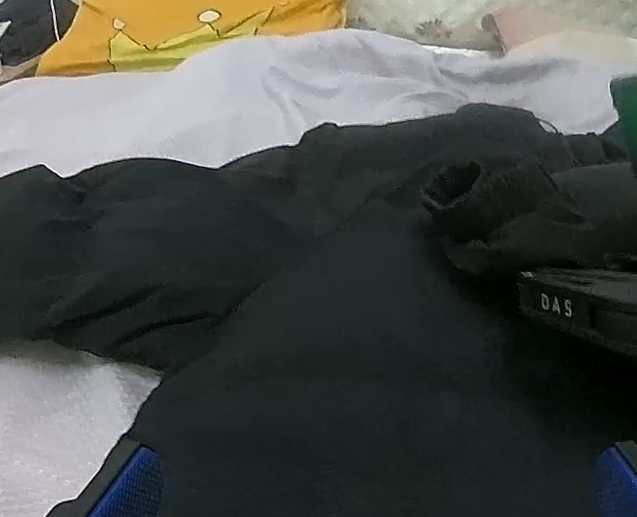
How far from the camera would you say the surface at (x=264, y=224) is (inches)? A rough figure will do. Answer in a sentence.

The surface at (x=264, y=224) appears at a camera distance of 13 inches.

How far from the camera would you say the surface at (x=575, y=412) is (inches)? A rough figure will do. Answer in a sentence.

The surface at (x=575, y=412) appears at a camera distance of 8 inches.

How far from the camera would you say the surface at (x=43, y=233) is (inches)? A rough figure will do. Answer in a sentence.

The surface at (x=43, y=233) appears at a camera distance of 13 inches.

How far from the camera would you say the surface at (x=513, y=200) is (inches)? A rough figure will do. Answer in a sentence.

The surface at (x=513, y=200) appears at a camera distance of 10 inches.

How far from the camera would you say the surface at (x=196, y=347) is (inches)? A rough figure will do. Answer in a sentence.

The surface at (x=196, y=347) appears at a camera distance of 11 inches.

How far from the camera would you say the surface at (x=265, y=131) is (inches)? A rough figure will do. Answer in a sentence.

The surface at (x=265, y=131) appears at a camera distance of 21 inches.

